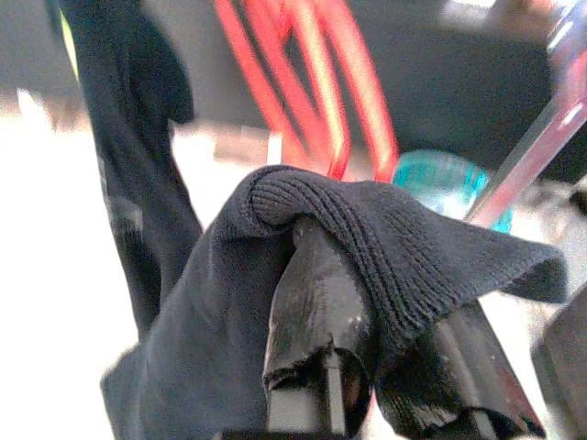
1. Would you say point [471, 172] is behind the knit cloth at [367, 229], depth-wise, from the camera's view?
Yes
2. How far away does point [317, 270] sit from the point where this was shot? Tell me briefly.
0.06 meters.
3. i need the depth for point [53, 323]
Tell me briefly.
Close to 0.80 meters.
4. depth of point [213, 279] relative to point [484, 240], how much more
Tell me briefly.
Just about 0.03 meters.
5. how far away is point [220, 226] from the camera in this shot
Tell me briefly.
Approximately 0.09 meters.
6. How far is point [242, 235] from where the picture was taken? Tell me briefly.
Close to 0.09 meters.
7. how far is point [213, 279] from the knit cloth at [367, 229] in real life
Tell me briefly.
0.05 meters
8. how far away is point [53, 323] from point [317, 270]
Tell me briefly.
They're about 0.93 meters apart.
